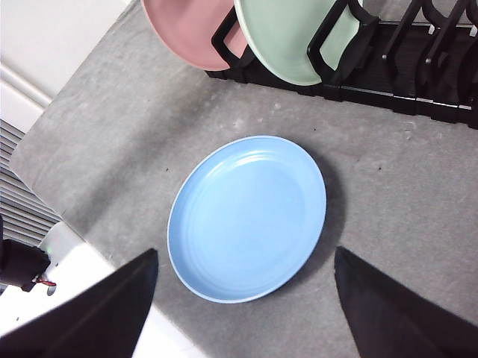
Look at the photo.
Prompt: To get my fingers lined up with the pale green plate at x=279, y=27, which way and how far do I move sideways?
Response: 0.039 meters to the right

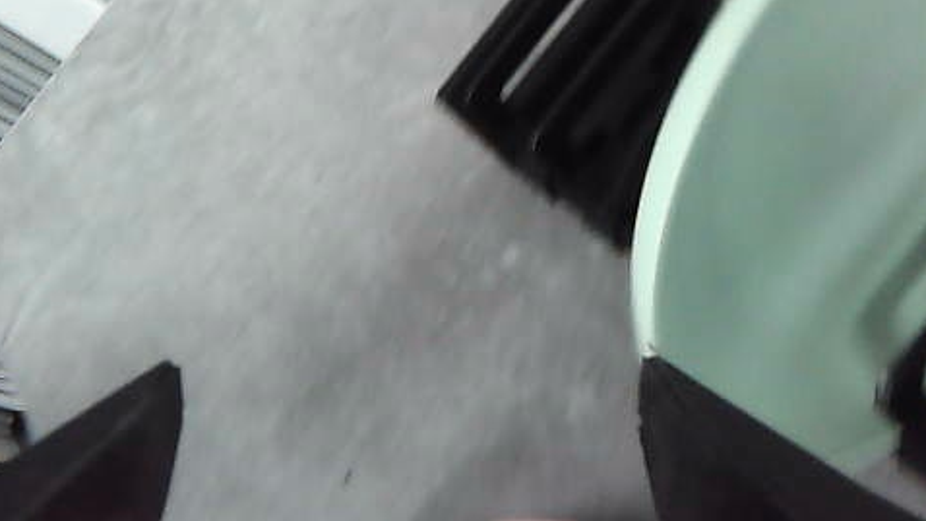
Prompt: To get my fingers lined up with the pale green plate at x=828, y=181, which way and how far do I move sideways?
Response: 0.129 meters to the right

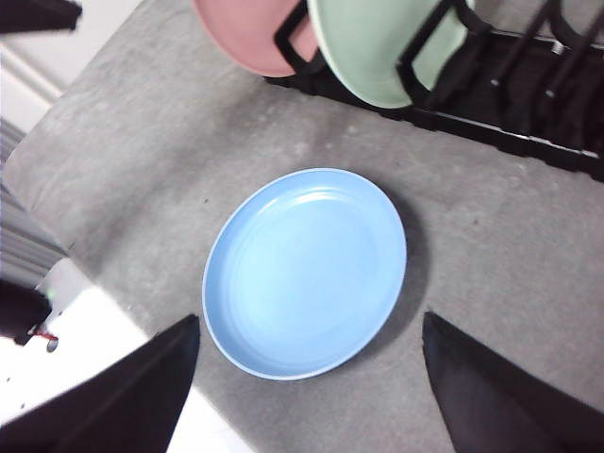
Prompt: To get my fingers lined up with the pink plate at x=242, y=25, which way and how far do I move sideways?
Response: 0.076 meters to the left

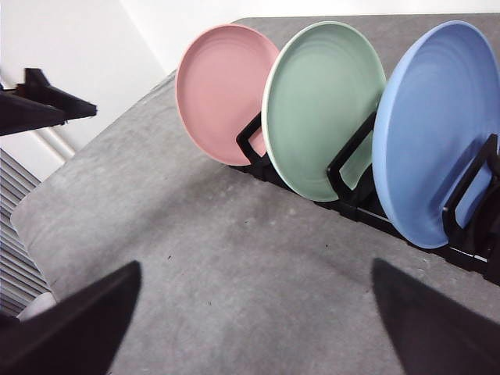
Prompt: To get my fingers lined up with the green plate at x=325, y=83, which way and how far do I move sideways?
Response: 0.081 meters to the right

